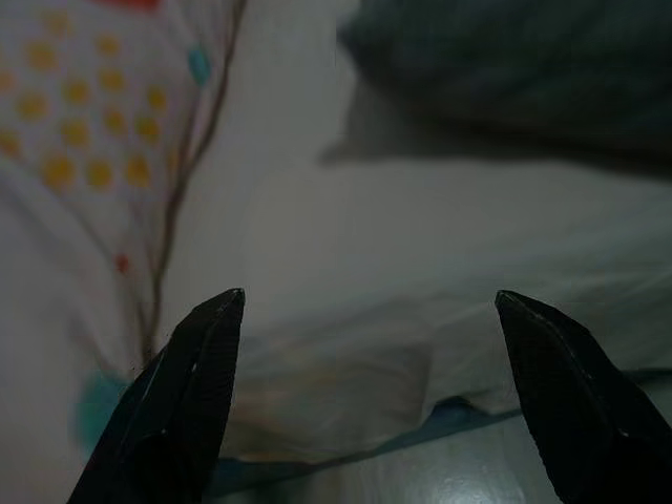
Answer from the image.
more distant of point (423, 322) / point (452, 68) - point (423, 322)
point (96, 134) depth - 0.23 m
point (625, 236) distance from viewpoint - 0.28 m
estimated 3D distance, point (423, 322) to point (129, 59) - 0.25 m
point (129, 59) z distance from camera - 0.26 m
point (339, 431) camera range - 0.37 m
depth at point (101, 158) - 0.23 m
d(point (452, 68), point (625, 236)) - 0.16 m
